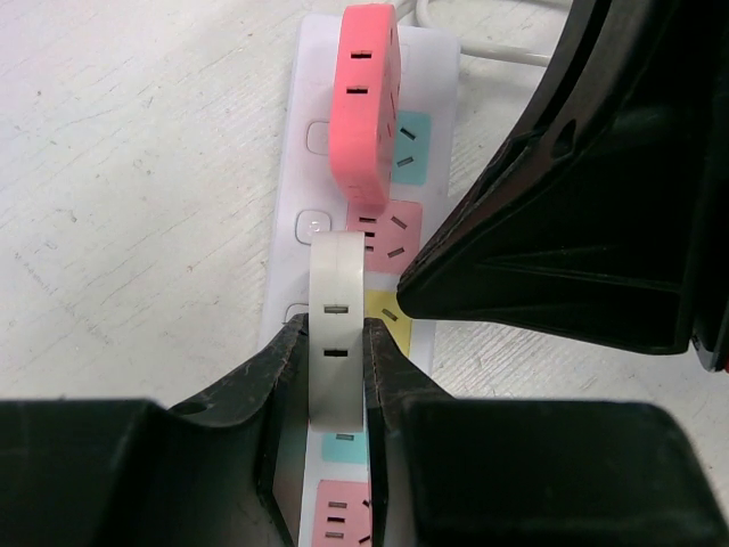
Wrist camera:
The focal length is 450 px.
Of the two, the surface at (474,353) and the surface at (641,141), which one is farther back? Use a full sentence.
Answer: Between the surface at (474,353) and the surface at (641,141), the greater distance from the camera belongs to the surface at (474,353).
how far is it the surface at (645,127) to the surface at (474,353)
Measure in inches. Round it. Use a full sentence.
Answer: Measured in 3D, the distance from the surface at (645,127) to the surface at (474,353) is 6in.
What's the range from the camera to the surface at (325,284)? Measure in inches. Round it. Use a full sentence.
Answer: In camera coordinates, the surface at (325,284) has a depth of 5in.
